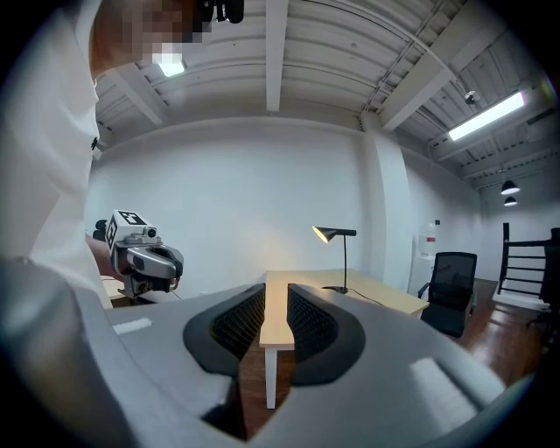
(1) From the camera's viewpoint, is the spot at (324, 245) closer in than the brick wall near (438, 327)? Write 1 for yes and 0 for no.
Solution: no brick wall in view
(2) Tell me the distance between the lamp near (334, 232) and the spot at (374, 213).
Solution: about 0.92 m
